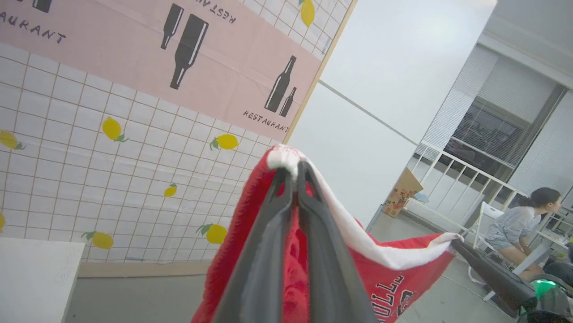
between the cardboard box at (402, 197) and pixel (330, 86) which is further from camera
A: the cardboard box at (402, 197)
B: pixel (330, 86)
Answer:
A
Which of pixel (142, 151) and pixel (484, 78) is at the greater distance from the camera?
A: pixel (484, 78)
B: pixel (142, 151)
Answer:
A
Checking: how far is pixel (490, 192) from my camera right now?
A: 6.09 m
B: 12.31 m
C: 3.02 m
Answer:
C
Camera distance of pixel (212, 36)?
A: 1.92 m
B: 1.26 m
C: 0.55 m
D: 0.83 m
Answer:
C
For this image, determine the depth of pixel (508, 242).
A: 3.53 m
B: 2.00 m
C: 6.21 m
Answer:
B
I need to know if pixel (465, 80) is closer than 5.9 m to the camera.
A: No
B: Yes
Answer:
B
